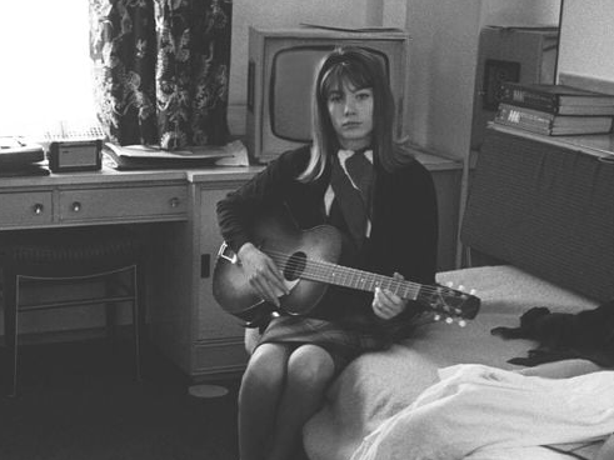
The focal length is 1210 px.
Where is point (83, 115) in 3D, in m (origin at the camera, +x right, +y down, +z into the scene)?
(-0.79, -0.40, 4.20)

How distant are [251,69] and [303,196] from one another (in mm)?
1123

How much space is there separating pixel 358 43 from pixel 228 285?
128 centimetres

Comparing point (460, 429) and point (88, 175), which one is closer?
point (460, 429)

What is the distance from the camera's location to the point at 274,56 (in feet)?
13.3

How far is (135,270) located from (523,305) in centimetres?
128

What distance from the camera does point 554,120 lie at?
3615 millimetres

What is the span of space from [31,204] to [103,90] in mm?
588

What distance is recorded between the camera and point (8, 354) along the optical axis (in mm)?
4090

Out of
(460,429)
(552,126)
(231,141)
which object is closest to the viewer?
(460,429)

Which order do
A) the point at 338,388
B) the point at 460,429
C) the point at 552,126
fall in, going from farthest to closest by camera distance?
the point at 552,126, the point at 338,388, the point at 460,429

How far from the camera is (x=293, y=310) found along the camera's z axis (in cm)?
307

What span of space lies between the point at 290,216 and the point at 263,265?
0.16 meters

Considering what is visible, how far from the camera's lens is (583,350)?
9.82 feet

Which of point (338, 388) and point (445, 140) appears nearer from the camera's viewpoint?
point (338, 388)

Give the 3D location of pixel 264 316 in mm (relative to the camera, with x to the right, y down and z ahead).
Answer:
(-111, 227, 3143)

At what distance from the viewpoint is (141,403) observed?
377 centimetres

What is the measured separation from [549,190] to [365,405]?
107 cm

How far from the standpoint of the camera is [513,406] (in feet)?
7.98

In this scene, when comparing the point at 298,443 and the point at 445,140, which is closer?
the point at 298,443

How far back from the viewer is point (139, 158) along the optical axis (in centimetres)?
386

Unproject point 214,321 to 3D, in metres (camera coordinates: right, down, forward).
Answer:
(-0.30, 0.30, 3.95)

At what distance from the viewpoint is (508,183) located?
372 centimetres
